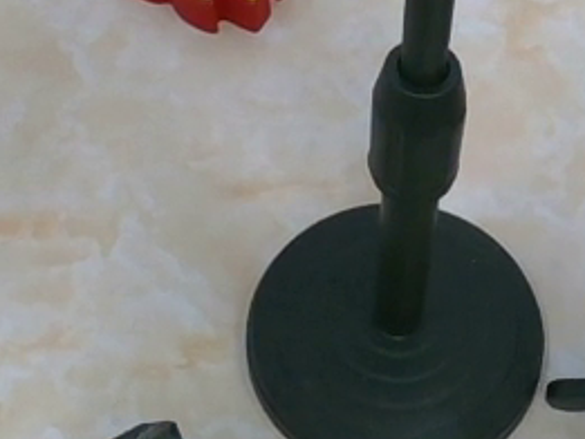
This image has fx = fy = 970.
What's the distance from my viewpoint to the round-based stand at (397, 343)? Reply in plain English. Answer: From the lens, the round-based stand at (397, 343) is about 34.3cm away.
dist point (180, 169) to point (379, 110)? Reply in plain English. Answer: Measured point to point, point (180, 169) and point (379, 110) are 17.9cm apart.
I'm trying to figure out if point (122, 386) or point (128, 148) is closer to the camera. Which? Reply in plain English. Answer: In the comparison between point (122, 386) and point (128, 148), the closer to the camera is point (122, 386).
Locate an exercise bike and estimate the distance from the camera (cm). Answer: The camera can't see the exercise bike from here.
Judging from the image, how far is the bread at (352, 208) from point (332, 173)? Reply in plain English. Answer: I'd need a view that shows the bread, and this one doesn't.
